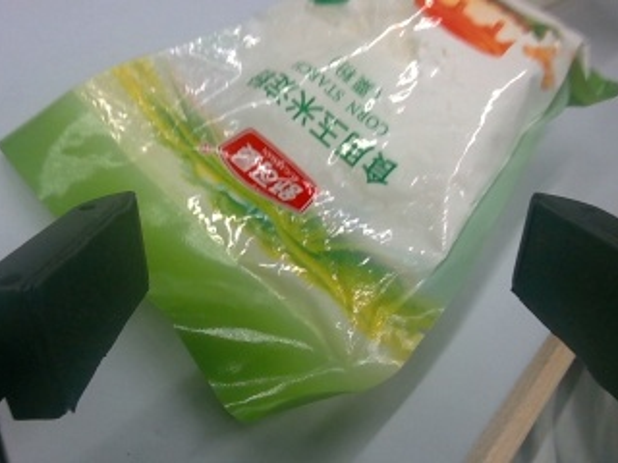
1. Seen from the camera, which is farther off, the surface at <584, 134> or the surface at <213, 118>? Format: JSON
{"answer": "surface at <584, 134>"}
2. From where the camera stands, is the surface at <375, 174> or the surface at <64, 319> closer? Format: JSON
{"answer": "surface at <64, 319>"}
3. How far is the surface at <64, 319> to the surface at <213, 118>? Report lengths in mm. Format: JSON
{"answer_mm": 96}
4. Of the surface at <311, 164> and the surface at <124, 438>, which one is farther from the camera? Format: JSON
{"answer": "surface at <311, 164>"}
